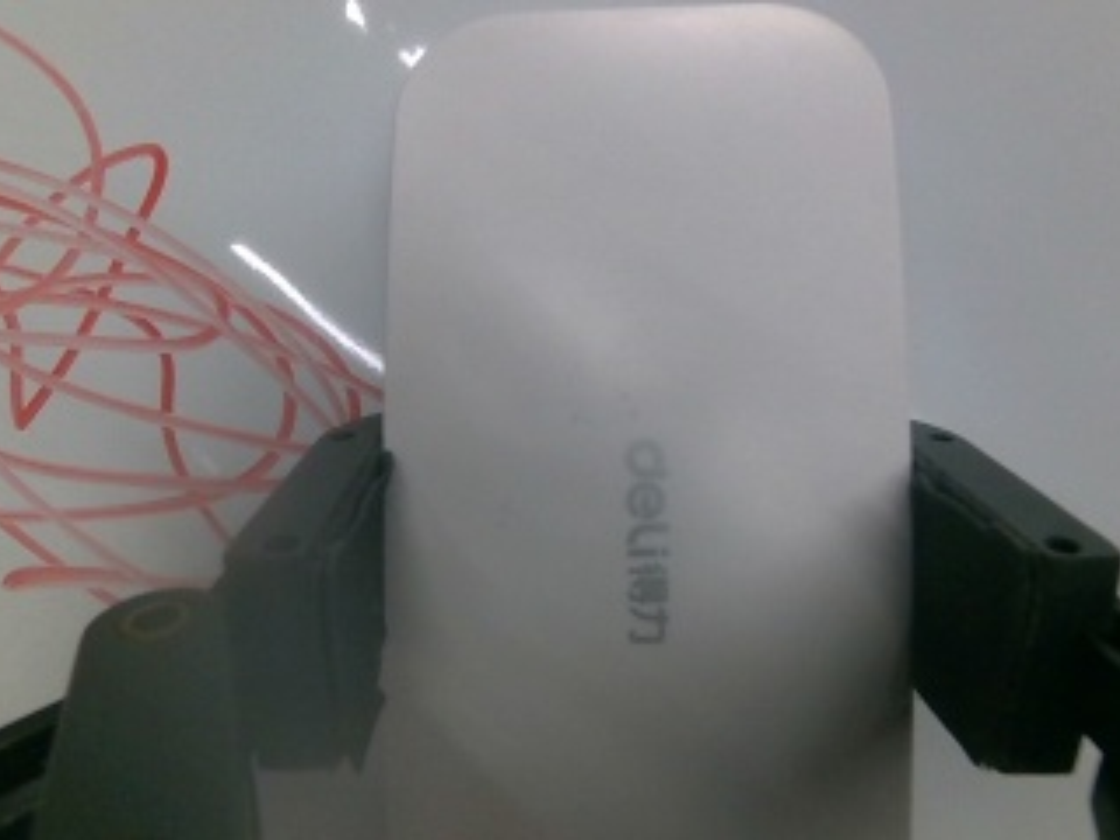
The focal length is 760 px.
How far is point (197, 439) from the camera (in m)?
0.12
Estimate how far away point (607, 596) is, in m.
0.08
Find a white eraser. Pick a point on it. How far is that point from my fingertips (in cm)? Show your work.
Where the fingertips would meet: pixel (622, 463), depth ≈ 11.2 cm
White eraser: pixel (649, 418), depth ≈ 8.4 cm
Forward = object depth - fingertip depth = 8.4 - 11.2 = -2.8 cm
Right of the fingertips ≈ 0.1 cm
Down from the fingertips ≈ -0.7 cm
Total distance = √(forward² + right² + down²) = √((-2.8)² + 0.1² + (-0.7)²) = 2.9 cm
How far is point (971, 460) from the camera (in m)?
0.08
